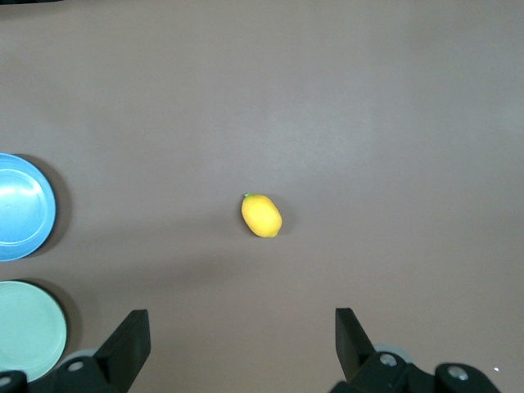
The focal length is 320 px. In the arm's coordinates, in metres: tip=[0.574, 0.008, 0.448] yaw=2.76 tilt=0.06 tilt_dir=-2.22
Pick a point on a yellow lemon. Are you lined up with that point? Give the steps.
Yellow lemon: at (260, 214)
Where the gripper would land: (252, 218)
Offset right in the picture ≈ 0.015 m
Offset up in the picture ≈ 0.007 m
Picture right, in the arm's axes = (cos(yaw), sin(yaw)) = (cos(2.76), sin(2.76)) = (-0.928, 0.372)
Picture up, in the arm's axes = (-sin(yaw), cos(yaw)) = (-0.372, -0.928)
Move = offset right × picture right + offset up × picture up = 0.015 × (-0.928, 0.372) + 0.007 × (-0.372, -0.928) = (-0.017, -0.001) m
Target = tip + move = (0.574, 0.008) + (-0.017, -0.001) = (0.557, 0.007) m
Length of the move = √((-0.017)² + (-0.001)²) = 0.017 m
Lined up (within 0.02 m)? 0.017 < 0.02, so yes
